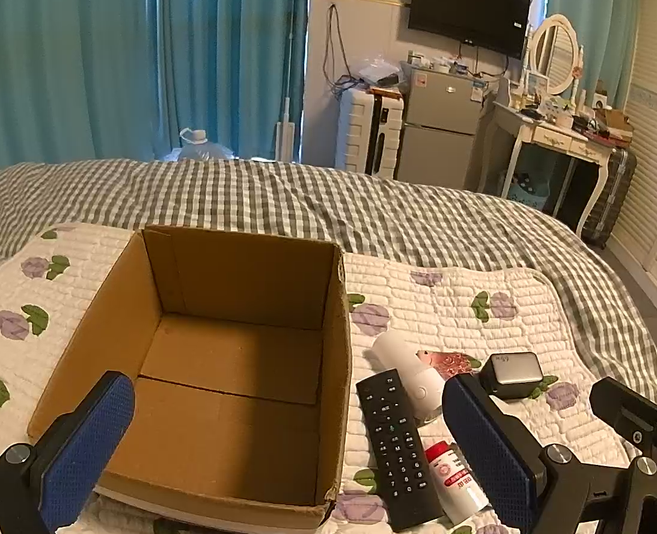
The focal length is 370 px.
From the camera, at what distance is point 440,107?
167.7 centimetres

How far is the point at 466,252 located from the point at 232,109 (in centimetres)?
199.7

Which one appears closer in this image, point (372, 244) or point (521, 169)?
point (372, 244)

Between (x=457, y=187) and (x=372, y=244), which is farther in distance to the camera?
(x=457, y=187)

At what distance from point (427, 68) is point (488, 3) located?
67.6 centimetres

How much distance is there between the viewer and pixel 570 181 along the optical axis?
2097mm

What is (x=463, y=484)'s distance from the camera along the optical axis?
25.3cm

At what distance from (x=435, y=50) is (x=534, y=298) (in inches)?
74.47

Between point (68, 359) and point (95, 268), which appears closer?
point (68, 359)

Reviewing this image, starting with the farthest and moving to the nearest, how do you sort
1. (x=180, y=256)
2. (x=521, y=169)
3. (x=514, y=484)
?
(x=521, y=169) > (x=180, y=256) > (x=514, y=484)

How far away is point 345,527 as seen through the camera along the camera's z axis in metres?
0.23

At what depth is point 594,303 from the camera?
0.43 m

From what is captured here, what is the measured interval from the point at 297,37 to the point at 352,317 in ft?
6.57

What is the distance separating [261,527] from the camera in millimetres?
173

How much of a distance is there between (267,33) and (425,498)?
7.378 ft

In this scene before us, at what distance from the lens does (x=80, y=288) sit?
359mm

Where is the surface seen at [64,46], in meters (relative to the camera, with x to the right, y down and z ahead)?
(-1.003, -0.883, 0.973)

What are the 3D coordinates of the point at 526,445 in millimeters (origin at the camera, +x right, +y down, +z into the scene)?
(49, 42, 72)

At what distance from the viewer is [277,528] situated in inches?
6.67

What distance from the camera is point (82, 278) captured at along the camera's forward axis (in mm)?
371

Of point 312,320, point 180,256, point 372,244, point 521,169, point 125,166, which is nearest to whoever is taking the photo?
point 180,256

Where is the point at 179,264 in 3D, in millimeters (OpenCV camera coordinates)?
(-144, -2, 337)

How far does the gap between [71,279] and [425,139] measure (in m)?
1.76
